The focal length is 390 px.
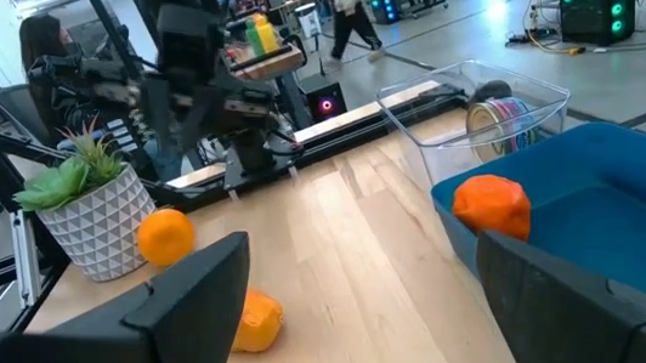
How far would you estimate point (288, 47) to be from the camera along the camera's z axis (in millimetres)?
1944

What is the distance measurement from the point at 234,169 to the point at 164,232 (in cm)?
21.9

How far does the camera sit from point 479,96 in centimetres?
62.4

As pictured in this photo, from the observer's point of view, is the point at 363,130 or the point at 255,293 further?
the point at 363,130

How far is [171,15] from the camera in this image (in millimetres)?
380

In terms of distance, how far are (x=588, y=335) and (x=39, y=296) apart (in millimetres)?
713

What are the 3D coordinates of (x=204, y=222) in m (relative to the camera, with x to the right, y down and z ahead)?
(-0.185, 0.064, 0.621)

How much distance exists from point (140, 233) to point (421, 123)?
0.47 metres

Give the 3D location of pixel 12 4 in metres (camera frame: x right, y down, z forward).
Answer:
(-3.309, -1.891, 4.229)

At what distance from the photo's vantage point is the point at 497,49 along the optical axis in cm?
360.8

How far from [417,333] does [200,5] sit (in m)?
0.38

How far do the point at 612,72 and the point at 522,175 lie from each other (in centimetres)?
271.2

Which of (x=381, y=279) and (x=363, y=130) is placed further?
(x=363, y=130)

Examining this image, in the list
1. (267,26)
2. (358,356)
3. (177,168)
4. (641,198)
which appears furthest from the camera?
(177,168)

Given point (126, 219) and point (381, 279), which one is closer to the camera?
point (381, 279)

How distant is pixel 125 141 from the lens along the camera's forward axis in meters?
1.95

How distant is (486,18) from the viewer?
4.60m

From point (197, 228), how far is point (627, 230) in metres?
0.54

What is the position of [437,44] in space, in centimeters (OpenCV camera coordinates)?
(127.6, -152.5, 433.5)

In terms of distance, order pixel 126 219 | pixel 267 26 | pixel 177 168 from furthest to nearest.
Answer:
pixel 177 168
pixel 267 26
pixel 126 219

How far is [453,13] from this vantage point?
5.17 meters

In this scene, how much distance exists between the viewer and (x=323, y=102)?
2528mm

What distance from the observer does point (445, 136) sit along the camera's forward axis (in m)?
0.61
